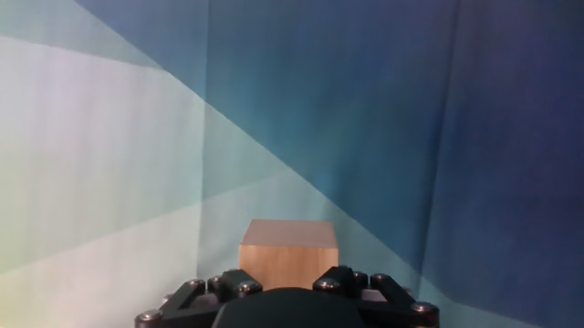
what is distance of pixel (26, 66) to the camera
1. 0.73 meters
2. 0.35 meters
2. 0.35 meters
what is distance of pixel (557, 138) to the camera
1. 3.32 meters
2. 0.36 meters
3. 1.58 meters
4. 0.75 meters
2. 0.36 meters
what is distance of pixel (457, 281) to the camera
1. 0.14 meters
2. 0.38 meters
3. 0.19 meters
4. 0.27 meters
2. 0.38 meters
what is distance of pixel (560, 216) to the camera
1. 0.37 meters
2. 1.79 meters
3. 0.81 meters
4. 0.17 meters
1. 0.37 meters
